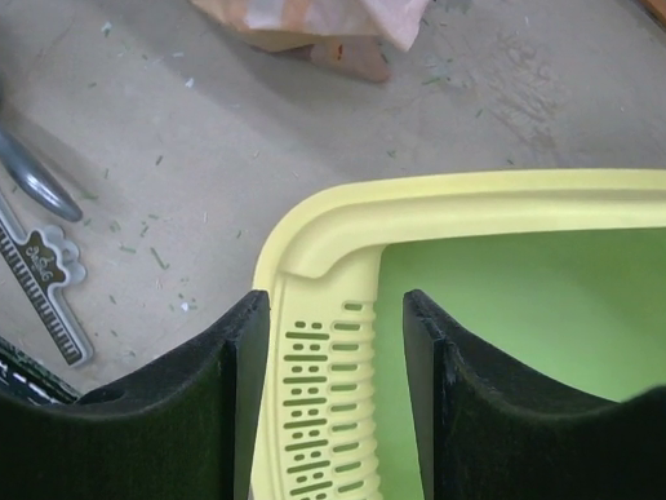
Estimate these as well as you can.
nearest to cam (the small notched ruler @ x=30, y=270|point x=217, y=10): point x=217, y=10
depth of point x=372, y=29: 26.1 centimeters
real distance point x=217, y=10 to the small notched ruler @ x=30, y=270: 22.3 centimeters
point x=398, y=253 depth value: 37.9 centimeters
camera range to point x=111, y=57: 36.7 centimeters
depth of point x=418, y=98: 38.4 centimeters
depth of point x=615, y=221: 24.8 centimeters
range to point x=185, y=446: 6.9 centimeters
